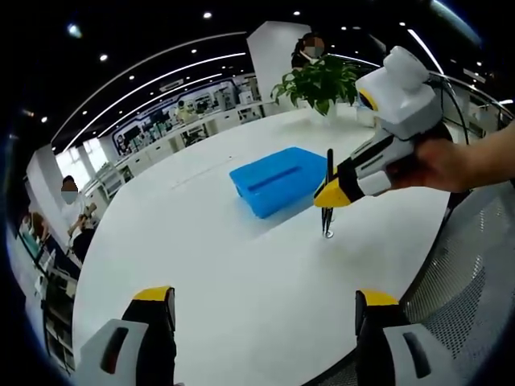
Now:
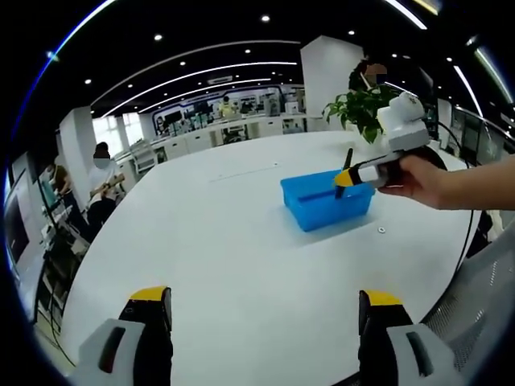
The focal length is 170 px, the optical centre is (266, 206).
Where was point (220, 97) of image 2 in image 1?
[175, 102]
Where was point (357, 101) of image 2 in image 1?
[304, 77]
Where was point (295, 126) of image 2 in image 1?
[253, 115]
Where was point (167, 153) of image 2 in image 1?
[132, 171]
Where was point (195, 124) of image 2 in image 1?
[154, 135]
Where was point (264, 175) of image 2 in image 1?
[220, 171]
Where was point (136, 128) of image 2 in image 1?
[98, 153]
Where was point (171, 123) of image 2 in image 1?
[132, 139]
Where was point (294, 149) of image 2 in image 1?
[248, 138]
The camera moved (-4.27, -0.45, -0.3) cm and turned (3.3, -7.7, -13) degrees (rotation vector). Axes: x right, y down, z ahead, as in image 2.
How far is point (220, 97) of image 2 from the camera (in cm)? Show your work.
In image 1: (175, 102)
Lens distortion: too large to triangulate
Estimated depth ≈ 430.4 cm
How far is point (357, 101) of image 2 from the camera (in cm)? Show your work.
In image 1: (304, 77)
Lens distortion: too large to triangulate
Estimated depth ≈ 52.1 cm
